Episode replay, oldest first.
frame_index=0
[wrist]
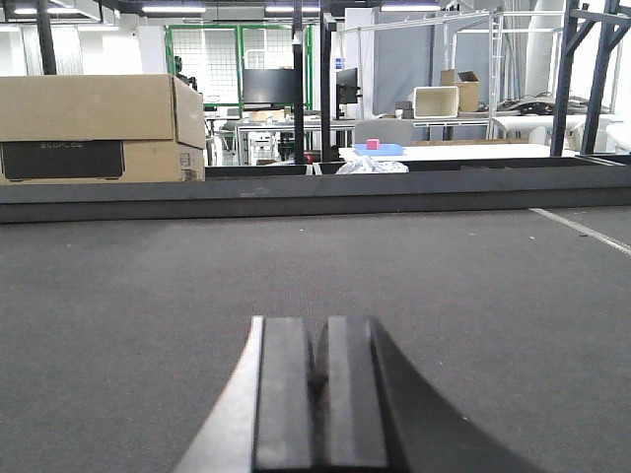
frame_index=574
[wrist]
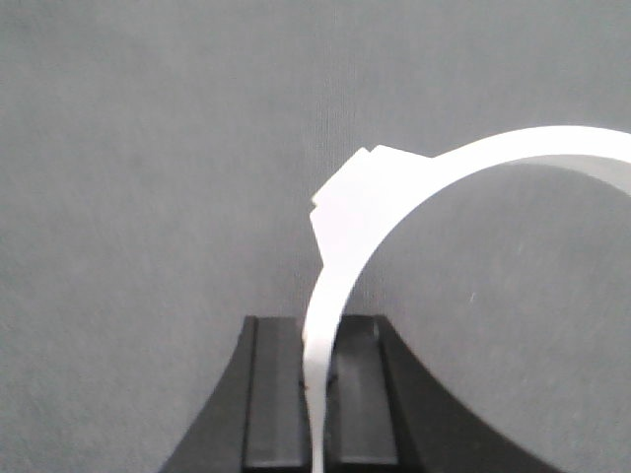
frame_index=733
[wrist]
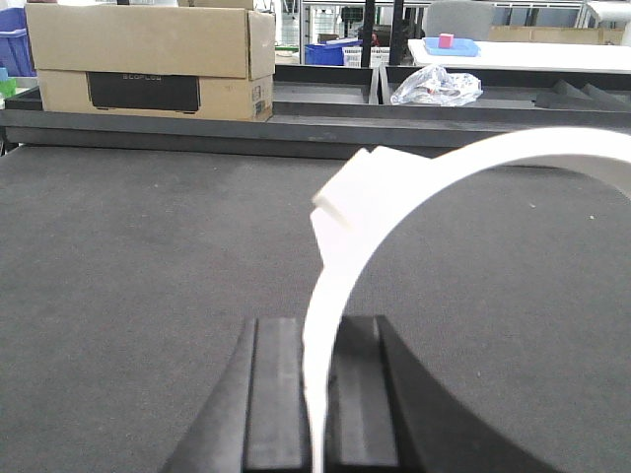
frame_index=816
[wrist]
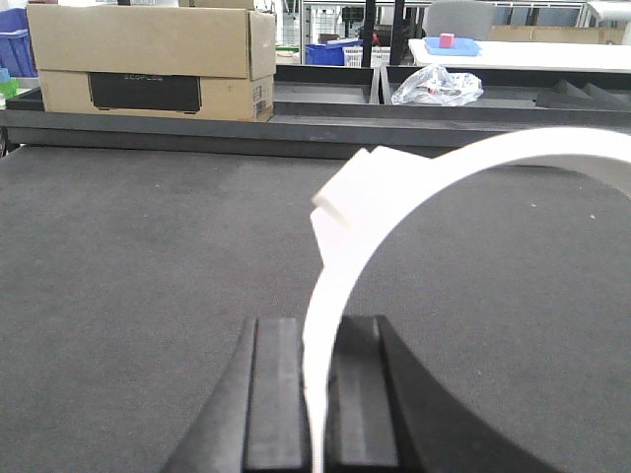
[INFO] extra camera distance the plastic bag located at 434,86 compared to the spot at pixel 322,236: 1617 mm
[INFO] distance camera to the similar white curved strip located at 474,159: 116 mm
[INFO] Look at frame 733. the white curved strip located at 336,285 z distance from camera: 99 mm
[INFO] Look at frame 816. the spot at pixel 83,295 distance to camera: 649 mm
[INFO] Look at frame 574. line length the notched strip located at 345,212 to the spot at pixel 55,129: 391 mm
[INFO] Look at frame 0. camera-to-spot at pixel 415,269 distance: 688 mm
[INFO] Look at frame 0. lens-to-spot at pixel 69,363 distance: 467 mm
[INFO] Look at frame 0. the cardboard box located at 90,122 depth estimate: 997 mm
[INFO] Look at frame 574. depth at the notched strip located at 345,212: 133 mm
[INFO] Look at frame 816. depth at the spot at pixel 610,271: 710 mm
